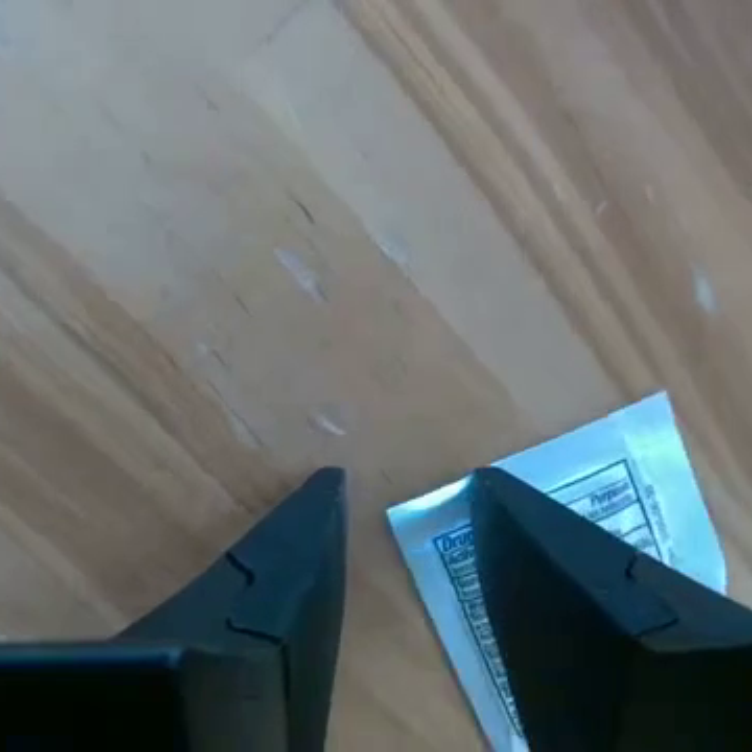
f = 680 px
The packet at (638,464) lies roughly 0.037 metres from the fingertips.
